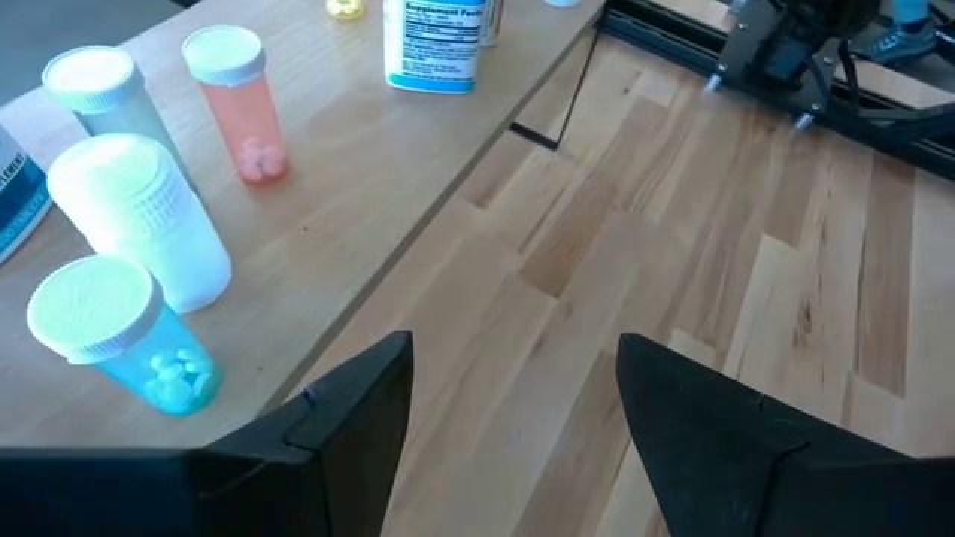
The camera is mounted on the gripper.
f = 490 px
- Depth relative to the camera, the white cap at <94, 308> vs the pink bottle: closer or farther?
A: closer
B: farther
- A
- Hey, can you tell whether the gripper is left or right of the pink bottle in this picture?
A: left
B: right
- B
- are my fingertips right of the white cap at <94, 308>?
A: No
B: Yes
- B
